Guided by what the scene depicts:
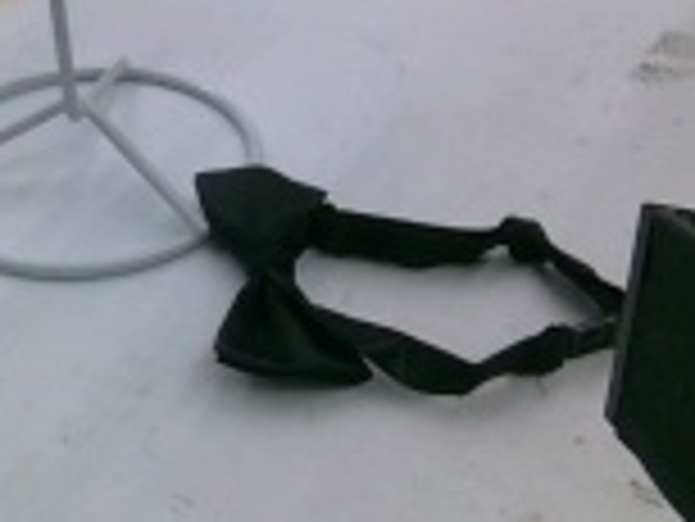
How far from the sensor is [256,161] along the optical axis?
384mm

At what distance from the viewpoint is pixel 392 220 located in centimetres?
34.2

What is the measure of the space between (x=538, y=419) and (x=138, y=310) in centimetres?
12.4

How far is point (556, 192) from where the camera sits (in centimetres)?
38.8

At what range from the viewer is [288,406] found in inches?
11.72

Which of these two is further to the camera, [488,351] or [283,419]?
[488,351]

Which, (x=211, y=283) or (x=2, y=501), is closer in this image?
(x=2, y=501)

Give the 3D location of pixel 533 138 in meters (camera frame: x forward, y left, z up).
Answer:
(0.413, -0.070, 0.049)

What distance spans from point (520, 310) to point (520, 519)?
80 millimetres

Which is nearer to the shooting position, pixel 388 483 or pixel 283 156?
pixel 388 483

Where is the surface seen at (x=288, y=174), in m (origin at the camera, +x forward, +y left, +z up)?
(0.384, 0.023, 0.033)

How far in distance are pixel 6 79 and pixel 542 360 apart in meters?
0.258

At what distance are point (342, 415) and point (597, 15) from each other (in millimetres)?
280

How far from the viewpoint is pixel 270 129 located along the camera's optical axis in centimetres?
40.6

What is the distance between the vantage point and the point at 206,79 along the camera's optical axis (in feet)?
1.414

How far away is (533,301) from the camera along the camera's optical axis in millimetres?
342

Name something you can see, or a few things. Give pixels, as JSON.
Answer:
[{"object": "black tie", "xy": [270, 274]}]

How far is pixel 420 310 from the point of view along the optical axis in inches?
13.11
